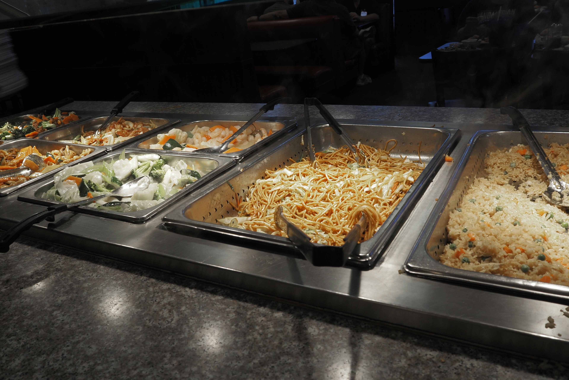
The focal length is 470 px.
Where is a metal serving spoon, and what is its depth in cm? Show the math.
Pixel: (243, 128)
Opposite edges: (196, 152), (288, 97)
Span in pixels = sqrt((288 - 196)^2 + (152 - 97)^2) = 107 px
Real span ≈ 23.0 cm
Distance = focal length * real span / span in pixels = 470 * 23.0 / 107 = 101.0 cm
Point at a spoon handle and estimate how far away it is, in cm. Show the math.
Pixel: (532, 143)
Opposite edges: (508, 106), (560, 187)
Span in pixels = sqrt((560 - 508)^2 + (187 - 106)^2) = 96 px
Real span ≈ 15.8 cm
Distance = focal length * real span / span in pixels = 470 * 15.8 / 96 = 77.4 cm
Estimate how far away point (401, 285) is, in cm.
51.2
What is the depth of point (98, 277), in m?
0.630
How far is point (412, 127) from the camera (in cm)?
92.1
